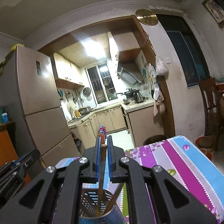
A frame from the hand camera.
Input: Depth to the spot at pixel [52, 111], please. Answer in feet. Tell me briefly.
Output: About 3.2 feet from the camera.
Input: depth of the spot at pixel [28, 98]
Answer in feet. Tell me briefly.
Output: Approximately 2.2 feet.
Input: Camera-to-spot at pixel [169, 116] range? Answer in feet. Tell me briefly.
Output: The depth is 4.3 feet.
